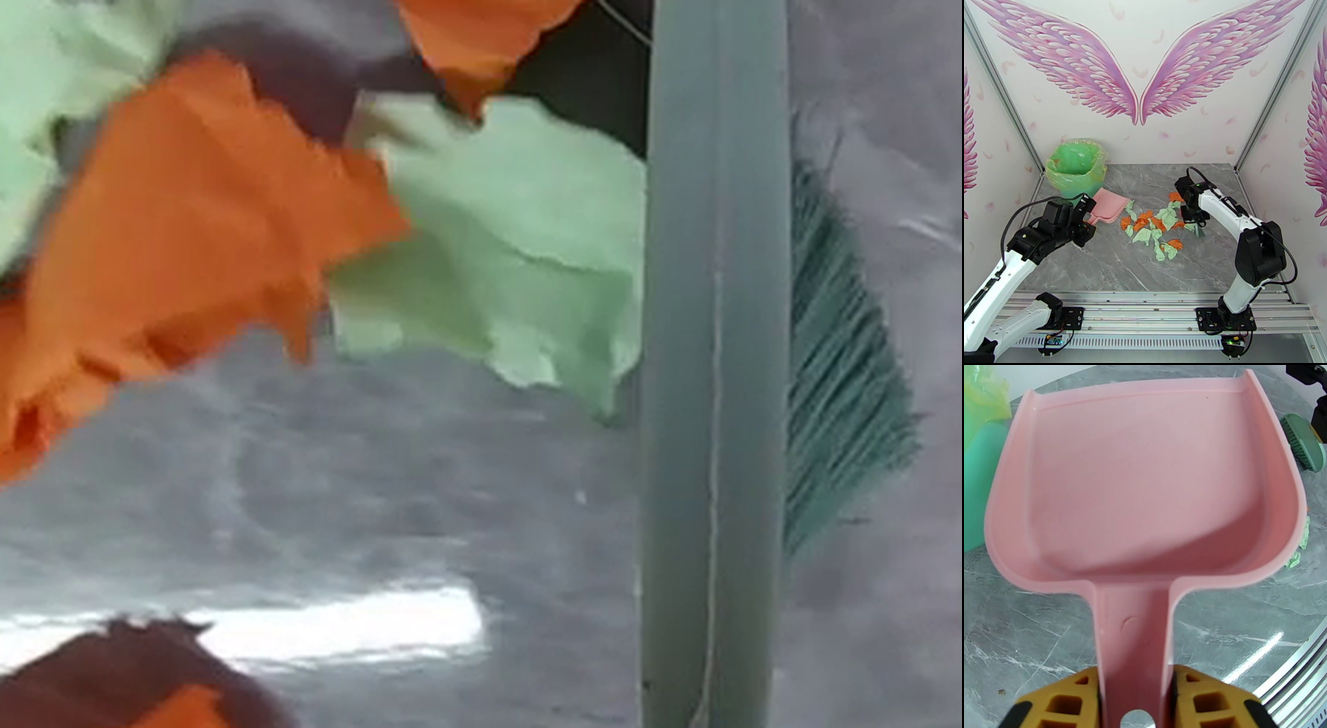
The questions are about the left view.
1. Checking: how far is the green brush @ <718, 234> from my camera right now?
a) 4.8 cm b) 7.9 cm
b) 7.9 cm
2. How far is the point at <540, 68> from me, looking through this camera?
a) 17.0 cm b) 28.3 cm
a) 17.0 cm
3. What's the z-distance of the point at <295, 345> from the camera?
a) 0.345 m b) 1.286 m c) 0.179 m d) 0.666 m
c) 0.179 m
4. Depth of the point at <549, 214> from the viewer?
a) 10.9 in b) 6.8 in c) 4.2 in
b) 6.8 in
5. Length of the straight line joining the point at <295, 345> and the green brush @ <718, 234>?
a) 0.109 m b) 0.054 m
a) 0.109 m
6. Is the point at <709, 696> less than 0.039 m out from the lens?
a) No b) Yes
a) No
